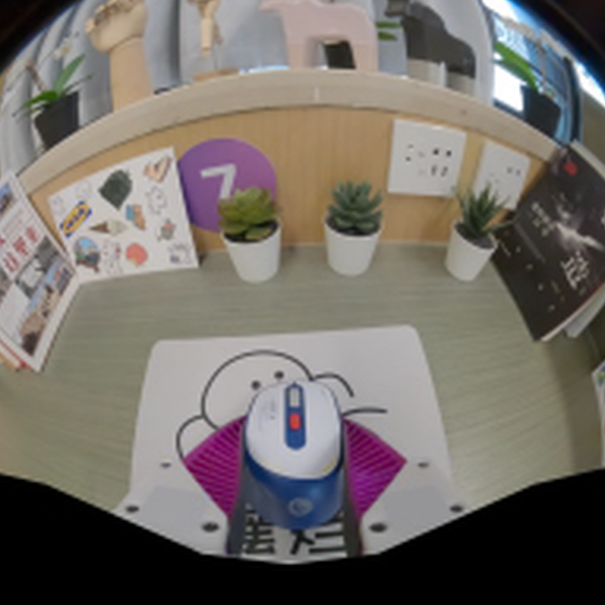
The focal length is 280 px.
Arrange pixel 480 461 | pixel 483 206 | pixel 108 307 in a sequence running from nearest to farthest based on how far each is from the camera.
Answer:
pixel 480 461 < pixel 483 206 < pixel 108 307

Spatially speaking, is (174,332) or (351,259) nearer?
(174,332)

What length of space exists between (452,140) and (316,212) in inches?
7.16

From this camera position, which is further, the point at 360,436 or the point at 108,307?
the point at 108,307

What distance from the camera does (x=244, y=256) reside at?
0.867 feet

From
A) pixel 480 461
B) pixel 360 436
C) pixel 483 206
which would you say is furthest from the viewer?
pixel 483 206

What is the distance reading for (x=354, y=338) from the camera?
9.78 inches

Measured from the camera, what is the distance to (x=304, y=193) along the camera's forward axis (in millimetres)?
283

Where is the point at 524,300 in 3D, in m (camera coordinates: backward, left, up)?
(-0.259, -0.280, 0.006)

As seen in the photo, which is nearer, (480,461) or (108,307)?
(480,461)

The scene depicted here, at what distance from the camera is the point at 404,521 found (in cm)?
5.9

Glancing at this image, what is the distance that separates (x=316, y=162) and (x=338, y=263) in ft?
0.36

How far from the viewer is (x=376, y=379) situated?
22.2 centimetres

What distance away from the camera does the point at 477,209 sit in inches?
9.53

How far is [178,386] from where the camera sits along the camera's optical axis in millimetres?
218

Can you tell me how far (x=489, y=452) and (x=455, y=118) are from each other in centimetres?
32.5

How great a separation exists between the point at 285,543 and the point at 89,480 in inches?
7.28

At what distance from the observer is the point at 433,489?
0.238ft

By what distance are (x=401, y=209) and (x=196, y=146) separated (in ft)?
0.79

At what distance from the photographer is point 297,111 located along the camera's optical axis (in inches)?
8.43

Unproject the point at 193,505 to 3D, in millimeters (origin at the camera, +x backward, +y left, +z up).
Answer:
(-67, 35, -67)

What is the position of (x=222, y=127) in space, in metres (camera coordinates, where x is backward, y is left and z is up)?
(-0.220, 0.075, 0.171)

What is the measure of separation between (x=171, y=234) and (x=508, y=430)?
0.41m
